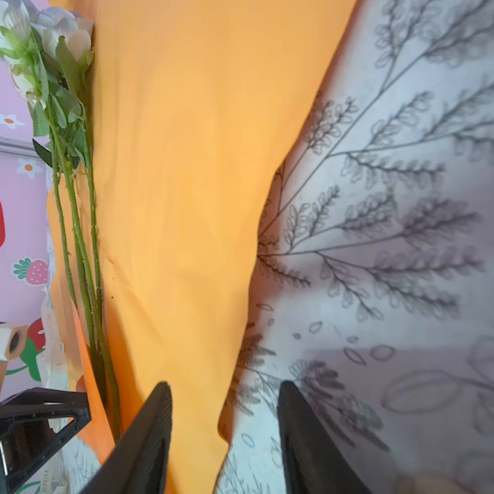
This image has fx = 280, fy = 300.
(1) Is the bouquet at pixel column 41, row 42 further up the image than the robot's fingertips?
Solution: yes
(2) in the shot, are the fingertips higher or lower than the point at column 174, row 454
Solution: higher
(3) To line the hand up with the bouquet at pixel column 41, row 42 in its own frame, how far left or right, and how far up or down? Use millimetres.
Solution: 179 left and 129 up
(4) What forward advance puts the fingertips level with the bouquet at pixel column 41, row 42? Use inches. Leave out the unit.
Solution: 10.6
